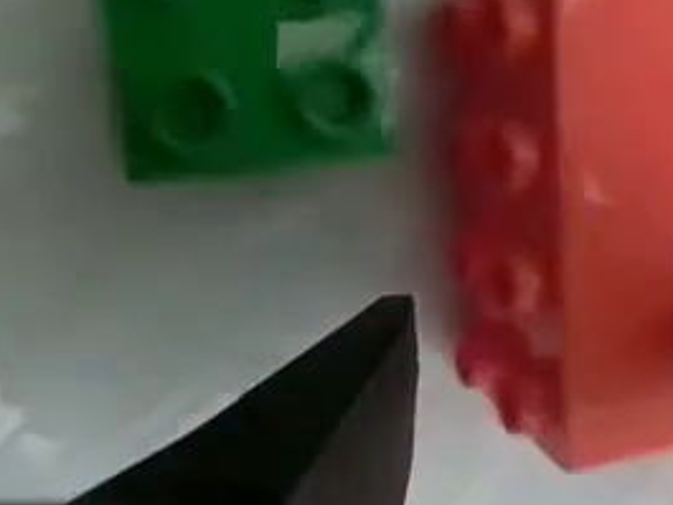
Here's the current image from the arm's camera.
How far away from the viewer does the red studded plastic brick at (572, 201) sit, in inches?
4.0
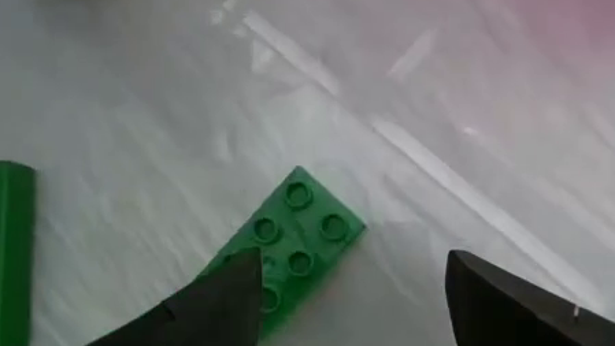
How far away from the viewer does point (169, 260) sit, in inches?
7.1
